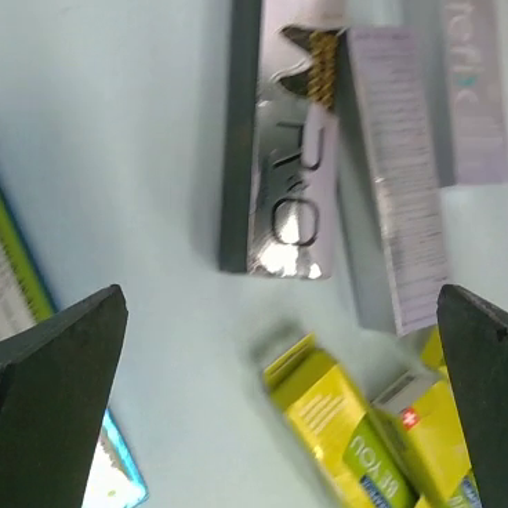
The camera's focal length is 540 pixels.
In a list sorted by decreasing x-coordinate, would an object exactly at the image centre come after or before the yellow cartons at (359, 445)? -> after
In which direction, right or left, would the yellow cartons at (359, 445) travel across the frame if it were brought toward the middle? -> left
